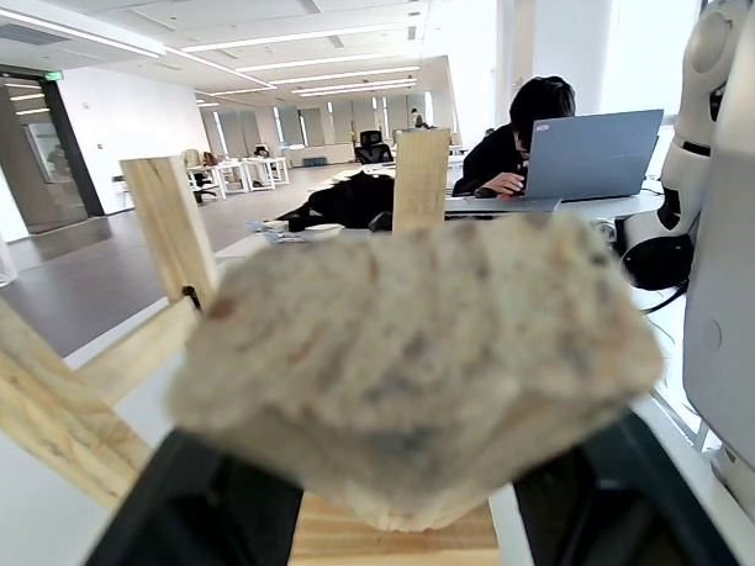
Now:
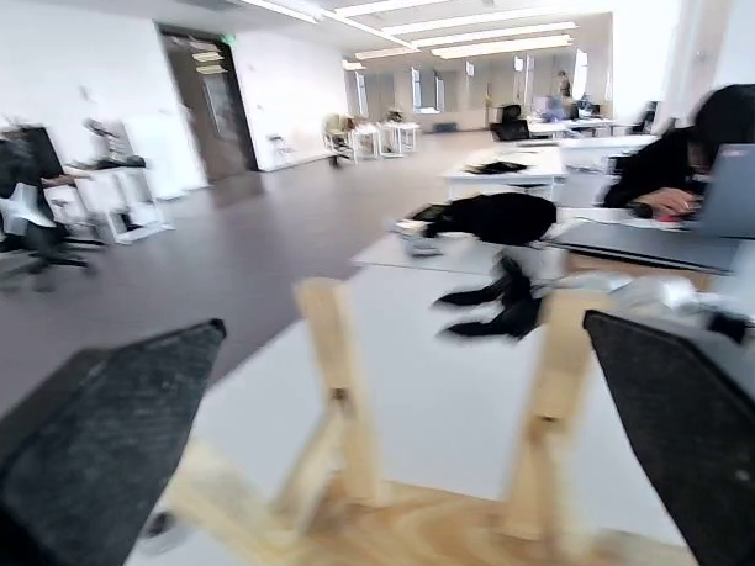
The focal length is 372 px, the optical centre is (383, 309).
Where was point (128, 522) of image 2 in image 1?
on the gripper
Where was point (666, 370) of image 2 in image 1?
on the gripper
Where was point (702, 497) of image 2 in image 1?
on the gripper
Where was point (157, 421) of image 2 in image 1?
on the gripper
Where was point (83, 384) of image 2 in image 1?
on the gripper
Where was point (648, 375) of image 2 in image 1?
on the gripper
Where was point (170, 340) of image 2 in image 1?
on the gripper
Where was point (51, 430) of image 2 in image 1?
on the gripper
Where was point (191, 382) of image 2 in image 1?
on the gripper
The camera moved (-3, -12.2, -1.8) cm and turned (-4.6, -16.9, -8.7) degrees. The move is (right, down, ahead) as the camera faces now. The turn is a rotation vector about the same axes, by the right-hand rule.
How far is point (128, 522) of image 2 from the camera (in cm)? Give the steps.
Same point in image 1: it moves with the camera, so can't triangulate
Depth by eye ≈ 6.1 cm
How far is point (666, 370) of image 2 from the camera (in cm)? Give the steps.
Same point in image 1: it moves with the camera, so can't triangulate
Depth by eye ≈ 7.0 cm
